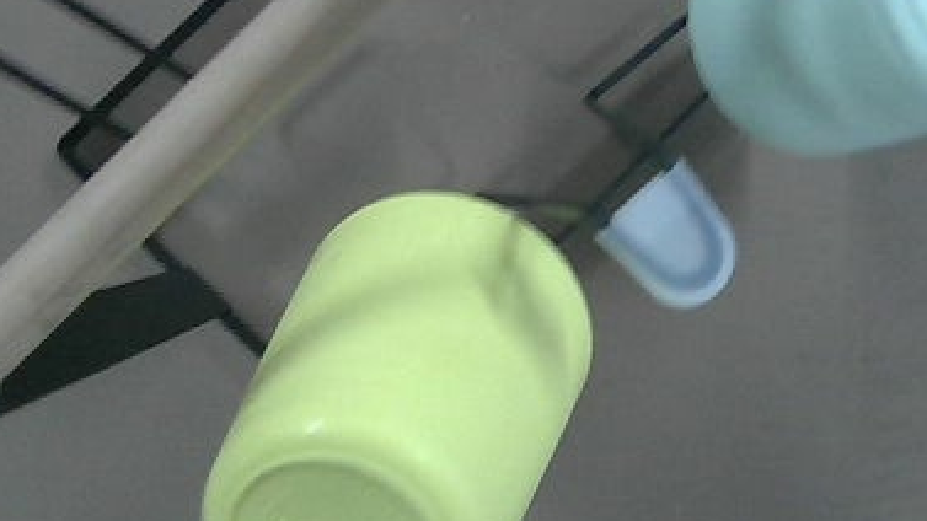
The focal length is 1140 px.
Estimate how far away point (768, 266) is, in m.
0.374
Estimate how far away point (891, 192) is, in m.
0.375
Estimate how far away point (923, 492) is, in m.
0.373
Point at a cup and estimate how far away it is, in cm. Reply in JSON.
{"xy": [397, 426], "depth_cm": 21.8}
